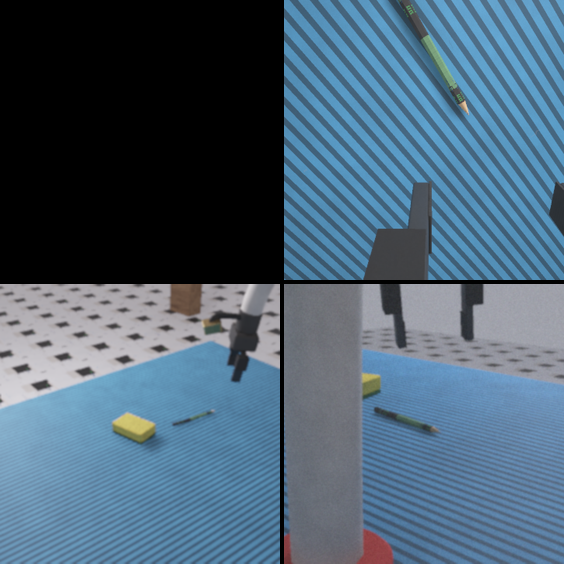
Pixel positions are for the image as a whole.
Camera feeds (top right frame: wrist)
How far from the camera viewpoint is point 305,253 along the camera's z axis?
0.272 metres

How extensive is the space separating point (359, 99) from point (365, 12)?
7.7cm

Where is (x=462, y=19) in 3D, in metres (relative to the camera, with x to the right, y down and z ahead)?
(0.036, -0.112, 0.233)

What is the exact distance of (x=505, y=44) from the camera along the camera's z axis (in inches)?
9.48

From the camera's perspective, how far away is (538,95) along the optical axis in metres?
0.255

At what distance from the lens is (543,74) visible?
250mm

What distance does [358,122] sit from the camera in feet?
0.807

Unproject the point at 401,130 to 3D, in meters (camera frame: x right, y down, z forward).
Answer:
(-0.023, -0.010, 0.251)

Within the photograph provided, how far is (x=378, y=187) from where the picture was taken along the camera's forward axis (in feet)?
0.861

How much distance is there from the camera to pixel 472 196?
0.274m

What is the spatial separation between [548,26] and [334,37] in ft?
0.661

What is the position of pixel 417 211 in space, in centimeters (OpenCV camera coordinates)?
(-0.3, 3.2, 11.1)

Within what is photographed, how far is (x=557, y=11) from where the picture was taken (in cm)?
23.8

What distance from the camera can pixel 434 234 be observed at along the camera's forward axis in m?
0.280
